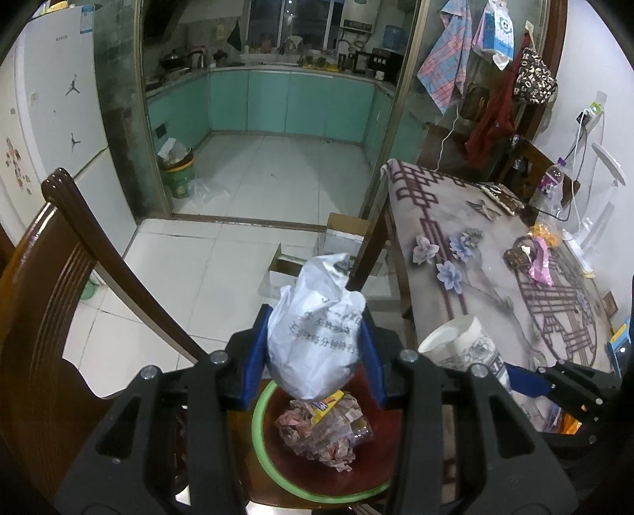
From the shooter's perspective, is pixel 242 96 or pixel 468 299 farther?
pixel 242 96

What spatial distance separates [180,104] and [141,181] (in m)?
0.788

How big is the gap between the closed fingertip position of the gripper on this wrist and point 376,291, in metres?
1.123

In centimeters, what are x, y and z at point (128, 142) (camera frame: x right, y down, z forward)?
(-106.0, -60.5, 98.1)

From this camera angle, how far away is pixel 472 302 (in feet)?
1.092

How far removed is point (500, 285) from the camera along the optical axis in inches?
14.46

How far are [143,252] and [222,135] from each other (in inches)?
64.79

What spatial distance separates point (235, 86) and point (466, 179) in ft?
7.127

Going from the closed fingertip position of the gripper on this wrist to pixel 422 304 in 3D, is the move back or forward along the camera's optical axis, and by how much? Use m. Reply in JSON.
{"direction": "forward", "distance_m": 0.212}

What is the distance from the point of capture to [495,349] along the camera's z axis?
0.123 m

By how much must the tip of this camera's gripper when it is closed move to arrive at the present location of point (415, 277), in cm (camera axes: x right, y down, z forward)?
(16.6, 1.4, 25.2)

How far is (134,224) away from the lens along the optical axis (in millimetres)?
1245

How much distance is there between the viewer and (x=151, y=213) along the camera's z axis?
1.360 meters

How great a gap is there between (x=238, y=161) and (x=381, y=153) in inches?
51.83

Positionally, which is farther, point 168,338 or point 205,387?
point 168,338

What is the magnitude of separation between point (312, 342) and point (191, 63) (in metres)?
2.859

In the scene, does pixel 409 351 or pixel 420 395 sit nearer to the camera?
pixel 420 395

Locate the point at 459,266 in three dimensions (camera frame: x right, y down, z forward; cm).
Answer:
(25.7, 3.3, 38.3)

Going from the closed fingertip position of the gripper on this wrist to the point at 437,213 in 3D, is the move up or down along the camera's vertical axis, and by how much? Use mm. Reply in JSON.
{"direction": "up", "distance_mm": 112}

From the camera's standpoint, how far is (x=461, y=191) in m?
0.581

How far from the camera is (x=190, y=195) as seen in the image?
1.546 m

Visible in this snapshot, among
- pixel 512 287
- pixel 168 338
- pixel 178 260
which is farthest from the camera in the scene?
pixel 178 260

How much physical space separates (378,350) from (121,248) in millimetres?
1573

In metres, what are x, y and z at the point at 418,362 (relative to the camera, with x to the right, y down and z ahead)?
(0.035, 0.039, 0.071)

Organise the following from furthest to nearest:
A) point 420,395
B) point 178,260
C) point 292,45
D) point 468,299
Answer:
point 292,45 → point 178,260 → point 468,299 → point 420,395

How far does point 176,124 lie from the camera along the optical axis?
1.519 m

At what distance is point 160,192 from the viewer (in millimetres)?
1260
